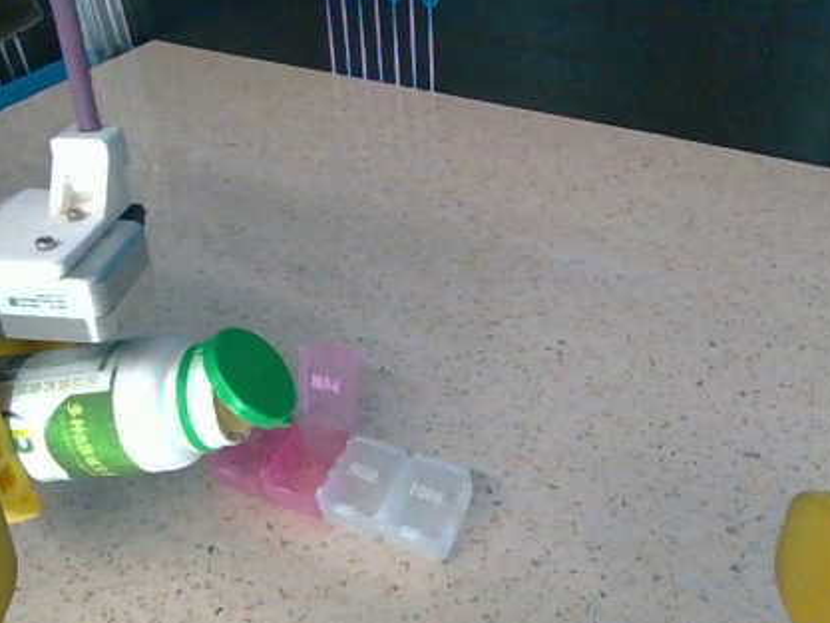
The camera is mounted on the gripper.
### If the photo were rotated a quarter turn clockwise, would the bottle @ <132, 407> end up nearer the bottom or top?
top

### Between saying the bottle @ <132, 407> is on the photo's right and saying it is on the photo's left, which is the mistake, the second or the first?
the first

### If the gripper sweeps from the far right of the camera view to the far left, does it pass the green cap @ <247, 373> before or after passing its current position?
after

